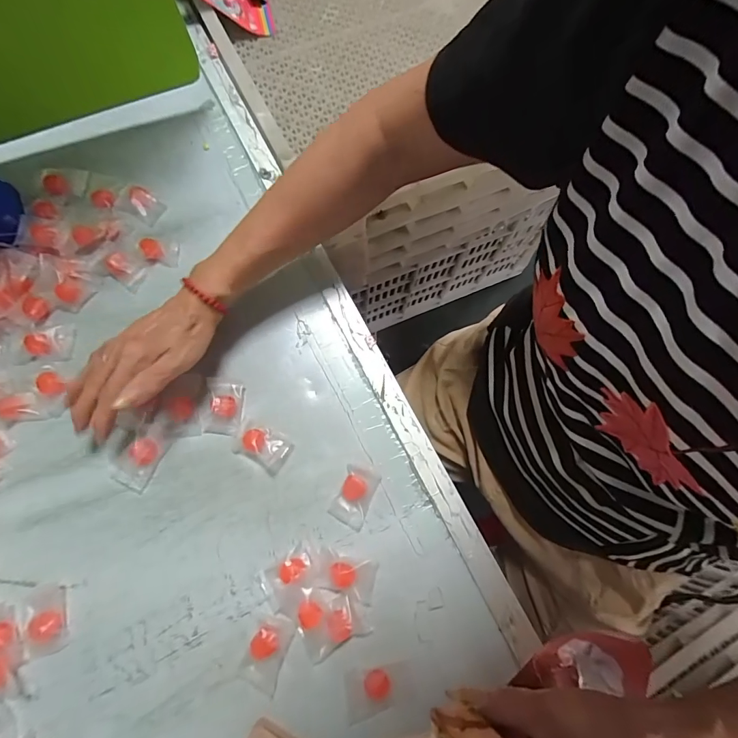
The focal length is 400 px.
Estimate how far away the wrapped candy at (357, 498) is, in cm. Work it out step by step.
Endpoints: (366, 469), (344, 524)
Actual span ≈ 5.4 cm
Apparent span = sqrt((366 - 344)^2 + (524 - 469)^2) = 59 px
Depth = focal length * actual span / apparent span = 400 * 5.4 / 59 = 36.6 cm
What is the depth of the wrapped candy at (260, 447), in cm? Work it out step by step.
Endpoints: (241, 432), (285, 461)
Actual span ≈ 4.9 cm
Apparent span = sqrt((285 - 241)^2 + (461 - 432)^2) = 53 px
Depth = focal length * actual span / apparent span = 400 * 4.9 / 53 = 37.0 cm
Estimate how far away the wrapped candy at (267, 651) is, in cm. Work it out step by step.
Endpoints: (281, 614), (256, 688)
Actual span ≈ 6.2 cm
Apparent span = sqrt((281 - 256)^2 + (688 - 614)^2) = 78 px
Depth = focal length * actual span / apparent span = 400 * 6.2 / 78 = 31.8 cm
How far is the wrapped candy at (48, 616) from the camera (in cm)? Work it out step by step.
Endpoints: (46, 585), (46, 654)
Actual span ≈ 5.4 cm
Apparent span = 654 - 585 = 69 px
Depth = focal length * actual span / apparent span = 400 * 5.4 / 69 = 31.3 cm
